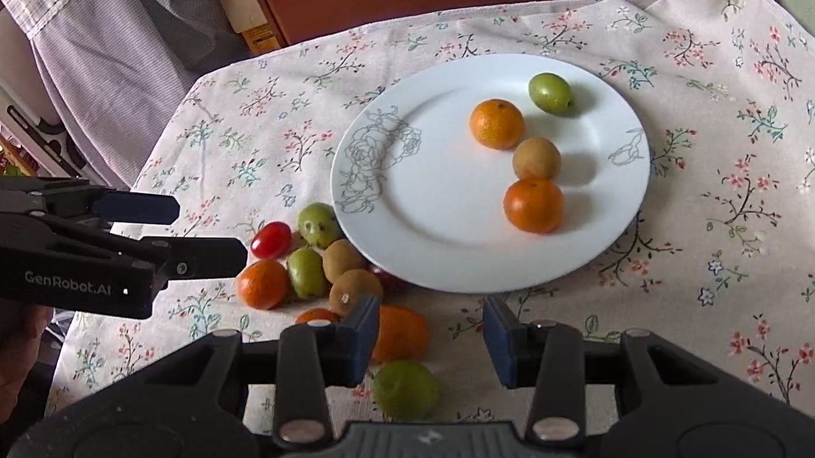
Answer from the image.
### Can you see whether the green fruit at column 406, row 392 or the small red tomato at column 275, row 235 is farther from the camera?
the small red tomato

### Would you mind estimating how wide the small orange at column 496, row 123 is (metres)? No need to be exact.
0.04 metres

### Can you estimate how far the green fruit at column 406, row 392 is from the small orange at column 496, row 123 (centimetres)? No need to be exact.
17 centimetres

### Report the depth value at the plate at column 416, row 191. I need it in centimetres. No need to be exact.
28 centimetres

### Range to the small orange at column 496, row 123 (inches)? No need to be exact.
10 inches

